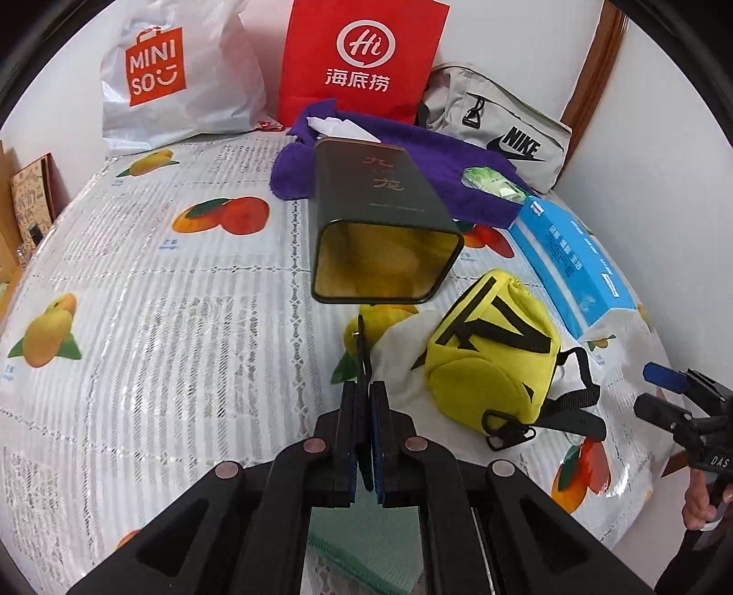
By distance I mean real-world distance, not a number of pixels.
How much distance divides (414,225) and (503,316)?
0.083 meters

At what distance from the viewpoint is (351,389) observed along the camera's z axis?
11.2 cm

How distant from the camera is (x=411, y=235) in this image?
13.8cm

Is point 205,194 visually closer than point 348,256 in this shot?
No

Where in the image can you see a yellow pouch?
(489,357)

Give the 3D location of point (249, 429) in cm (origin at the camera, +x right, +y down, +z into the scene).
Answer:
(-5.3, 5.3, 11.8)

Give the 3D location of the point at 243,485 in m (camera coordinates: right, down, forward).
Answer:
(-0.032, 0.045, 0.061)

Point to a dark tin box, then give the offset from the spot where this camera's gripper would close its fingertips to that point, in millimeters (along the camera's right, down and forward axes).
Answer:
[380, 220], offset (9, -81, -1)

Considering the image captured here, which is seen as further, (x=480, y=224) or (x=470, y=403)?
(x=480, y=224)

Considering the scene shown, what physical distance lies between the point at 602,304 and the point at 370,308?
0.200m

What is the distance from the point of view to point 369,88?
0.325 m

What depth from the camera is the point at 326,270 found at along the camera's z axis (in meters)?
0.150

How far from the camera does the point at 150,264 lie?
0.517 ft

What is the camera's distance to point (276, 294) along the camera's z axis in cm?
16.7

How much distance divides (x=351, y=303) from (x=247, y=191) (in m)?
0.155

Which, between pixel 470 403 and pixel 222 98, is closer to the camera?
pixel 470 403

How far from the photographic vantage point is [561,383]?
173 millimetres

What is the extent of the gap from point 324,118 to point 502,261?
0.305m

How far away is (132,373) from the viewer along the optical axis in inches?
4.49
